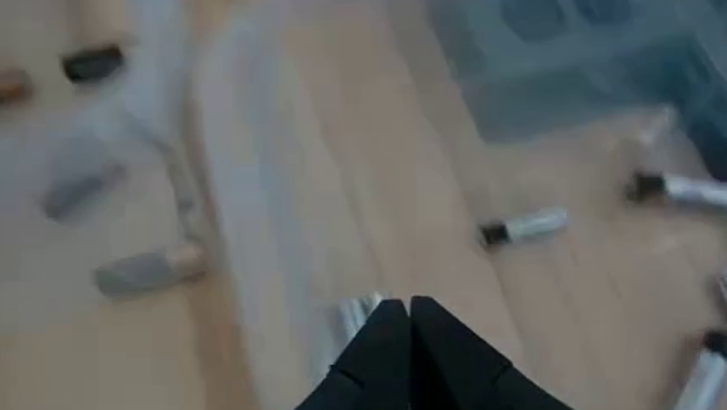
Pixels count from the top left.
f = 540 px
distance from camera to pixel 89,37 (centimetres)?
31.3 cm
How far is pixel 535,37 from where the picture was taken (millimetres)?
272 mm
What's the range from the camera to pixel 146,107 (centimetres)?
29.4 cm
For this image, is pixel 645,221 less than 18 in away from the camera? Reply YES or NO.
YES
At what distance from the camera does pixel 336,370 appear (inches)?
2.8 in
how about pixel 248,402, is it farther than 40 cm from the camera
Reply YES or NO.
NO
